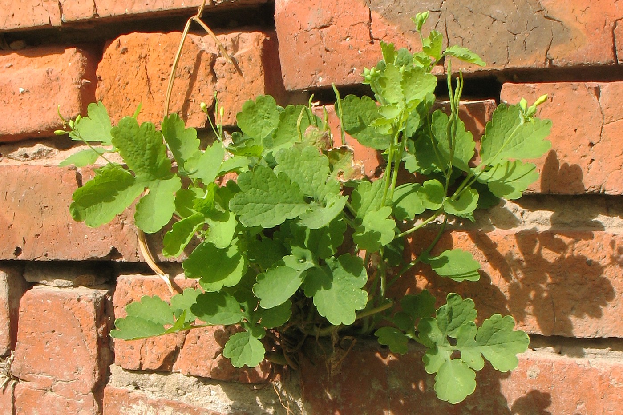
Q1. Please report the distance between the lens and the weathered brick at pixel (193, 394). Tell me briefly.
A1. From the lens, the weathered brick at pixel (193, 394) is about 643 millimeters away.

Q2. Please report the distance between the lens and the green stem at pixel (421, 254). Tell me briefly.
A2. From the lens, the green stem at pixel (421, 254) is about 568 millimeters away.

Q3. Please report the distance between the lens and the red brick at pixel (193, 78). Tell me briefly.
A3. From the lens, the red brick at pixel (193, 78) is about 630 millimeters away.

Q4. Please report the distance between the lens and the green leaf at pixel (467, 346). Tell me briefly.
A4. From the lens, the green leaf at pixel (467, 346) is about 535 millimeters away.

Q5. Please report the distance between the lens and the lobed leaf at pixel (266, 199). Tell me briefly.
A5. From the lens, the lobed leaf at pixel (266, 199) is about 510 millimeters away.

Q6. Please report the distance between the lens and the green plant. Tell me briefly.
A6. From the lens, the green plant is about 502 millimeters away.

